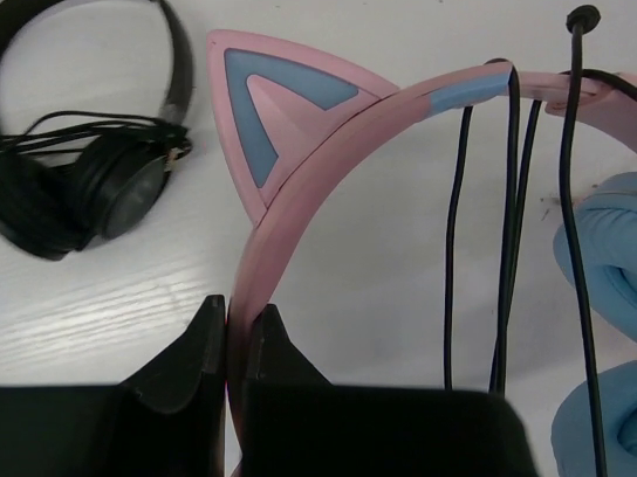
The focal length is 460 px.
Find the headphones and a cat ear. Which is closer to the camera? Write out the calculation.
Headphones: pixel (49, 212), depth ≈ 25.7 cm
Cat ear: pixel (283, 95), depth ≈ 12.3 cm
Comparison: 12.3 < 25.7
Closer: cat ear
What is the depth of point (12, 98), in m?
0.310
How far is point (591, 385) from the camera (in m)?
0.160
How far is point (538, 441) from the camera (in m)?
0.337
